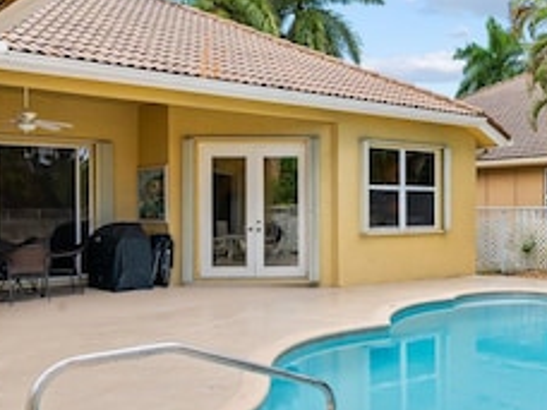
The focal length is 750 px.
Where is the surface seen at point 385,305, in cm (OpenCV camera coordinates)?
(190, 170, 1249)

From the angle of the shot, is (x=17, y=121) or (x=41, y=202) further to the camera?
(x=41, y=202)

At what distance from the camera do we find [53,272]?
52.1 ft

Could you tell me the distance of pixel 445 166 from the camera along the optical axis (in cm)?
1670

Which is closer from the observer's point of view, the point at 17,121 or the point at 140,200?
the point at 17,121

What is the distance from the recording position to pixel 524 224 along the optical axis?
18.3m

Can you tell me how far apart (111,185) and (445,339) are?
819 centimetres

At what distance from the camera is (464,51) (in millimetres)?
41192

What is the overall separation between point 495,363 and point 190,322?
443 cm

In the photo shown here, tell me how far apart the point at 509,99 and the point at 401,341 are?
804 inches

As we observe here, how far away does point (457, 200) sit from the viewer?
17.0m

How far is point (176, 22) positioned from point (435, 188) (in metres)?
6.67

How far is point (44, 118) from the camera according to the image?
1584cm

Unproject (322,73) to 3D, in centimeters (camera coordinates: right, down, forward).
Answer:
(113, -281, 1621)

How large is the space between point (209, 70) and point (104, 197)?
433 centimetres

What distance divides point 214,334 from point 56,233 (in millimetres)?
6880

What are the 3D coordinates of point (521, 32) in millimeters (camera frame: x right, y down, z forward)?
(6668, -4697, 19284)

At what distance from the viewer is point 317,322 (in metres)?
11.0

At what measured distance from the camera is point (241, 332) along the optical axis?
10.4 m

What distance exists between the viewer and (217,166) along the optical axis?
16125mm
